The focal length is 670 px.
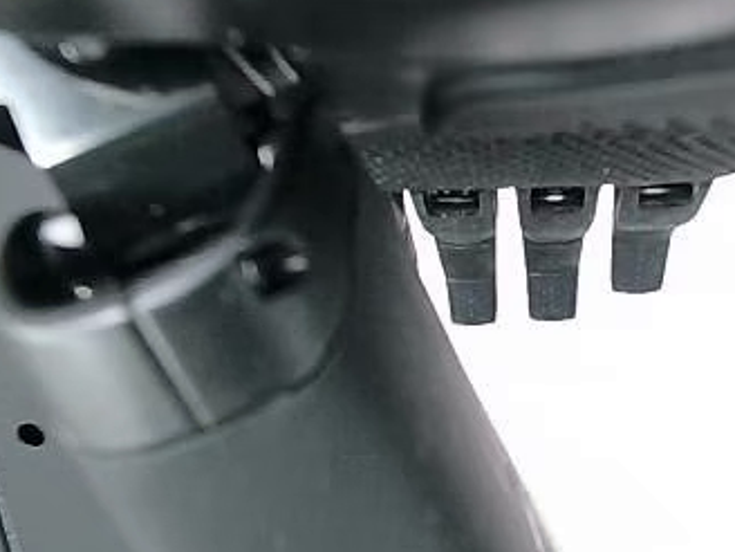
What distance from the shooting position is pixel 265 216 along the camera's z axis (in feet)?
0.19

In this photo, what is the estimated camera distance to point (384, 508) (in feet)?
0.22

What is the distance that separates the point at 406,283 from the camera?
0.232 ft

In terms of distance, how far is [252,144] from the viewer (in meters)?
0.06

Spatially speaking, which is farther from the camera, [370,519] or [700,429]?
[700,429]

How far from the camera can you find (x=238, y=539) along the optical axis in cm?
6.3

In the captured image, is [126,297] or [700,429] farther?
[700,429]

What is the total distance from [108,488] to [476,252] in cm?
10.0

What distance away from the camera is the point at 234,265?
5.6cm

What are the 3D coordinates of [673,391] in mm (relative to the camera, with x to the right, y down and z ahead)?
(237, 88, 496)

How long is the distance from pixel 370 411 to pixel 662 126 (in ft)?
0.13

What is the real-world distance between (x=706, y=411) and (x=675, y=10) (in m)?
0.50

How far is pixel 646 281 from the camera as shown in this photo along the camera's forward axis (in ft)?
0.49

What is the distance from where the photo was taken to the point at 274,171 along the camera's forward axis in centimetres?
6.0

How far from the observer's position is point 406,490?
6.7 centimetres

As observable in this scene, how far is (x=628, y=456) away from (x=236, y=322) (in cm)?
51.7

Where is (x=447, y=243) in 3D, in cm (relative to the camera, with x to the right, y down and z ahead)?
(1.6, -0.6, 14.2)

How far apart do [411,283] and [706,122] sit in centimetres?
3.2

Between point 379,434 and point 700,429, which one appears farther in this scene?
point 700,429

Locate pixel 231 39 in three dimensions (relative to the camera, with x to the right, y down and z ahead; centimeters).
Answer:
(-1.0, -1.7, 5.5)
